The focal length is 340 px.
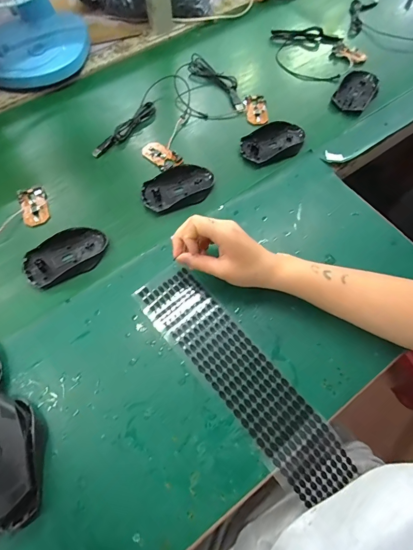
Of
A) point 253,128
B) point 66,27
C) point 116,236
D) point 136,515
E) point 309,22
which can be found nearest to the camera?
point 136,515

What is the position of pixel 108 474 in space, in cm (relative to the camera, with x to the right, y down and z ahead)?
(-10.3, 20.9, 36.6)

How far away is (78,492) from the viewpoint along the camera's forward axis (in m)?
0.359

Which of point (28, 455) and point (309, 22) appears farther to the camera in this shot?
point (309, 22)

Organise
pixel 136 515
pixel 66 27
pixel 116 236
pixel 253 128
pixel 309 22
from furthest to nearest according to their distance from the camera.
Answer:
pixel 309 22, pixel 66 27, pixel 253 128, pixel 116 236, pixel 136 515

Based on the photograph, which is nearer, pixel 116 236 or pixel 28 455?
pixel 28 455

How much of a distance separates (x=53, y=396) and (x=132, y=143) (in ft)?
2.150

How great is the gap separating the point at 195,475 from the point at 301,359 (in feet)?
0.564

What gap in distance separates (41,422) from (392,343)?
410mm

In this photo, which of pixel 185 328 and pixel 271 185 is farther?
pixel 271 185

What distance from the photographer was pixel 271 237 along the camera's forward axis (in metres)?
0.484

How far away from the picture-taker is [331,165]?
0.529m

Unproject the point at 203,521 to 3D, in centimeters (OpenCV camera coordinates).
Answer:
(-0.3, 24.4, 35.0)

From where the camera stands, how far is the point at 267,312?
0.436 m

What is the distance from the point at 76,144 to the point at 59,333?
56.7 centimetres

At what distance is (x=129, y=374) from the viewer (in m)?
0.403

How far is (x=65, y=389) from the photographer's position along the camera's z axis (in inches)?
15.67

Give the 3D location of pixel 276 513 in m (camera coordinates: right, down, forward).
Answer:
(0.079, 0.270, 0.400)

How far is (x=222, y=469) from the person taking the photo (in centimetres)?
36.7

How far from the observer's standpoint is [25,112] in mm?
717

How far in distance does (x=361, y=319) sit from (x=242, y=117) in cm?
40.0

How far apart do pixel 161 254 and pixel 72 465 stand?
0.858 feet

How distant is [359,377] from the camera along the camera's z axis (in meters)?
0.403
